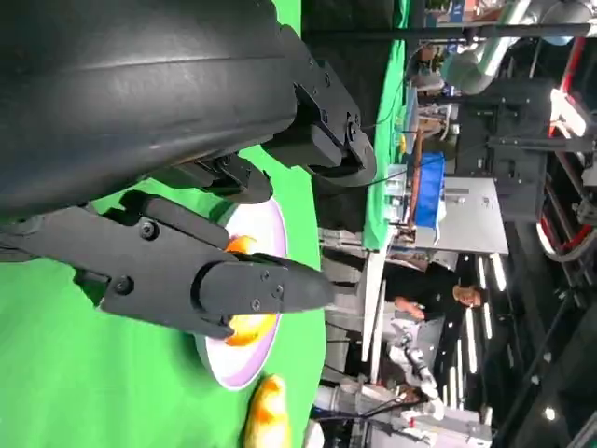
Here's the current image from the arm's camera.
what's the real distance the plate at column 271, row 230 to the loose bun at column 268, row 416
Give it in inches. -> 8.9 in.
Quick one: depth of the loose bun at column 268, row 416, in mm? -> 438 mm.
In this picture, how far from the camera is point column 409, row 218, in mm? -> 1270 mm.
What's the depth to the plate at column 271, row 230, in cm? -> 44.2 cm.
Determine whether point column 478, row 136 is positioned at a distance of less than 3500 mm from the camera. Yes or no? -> Yes.
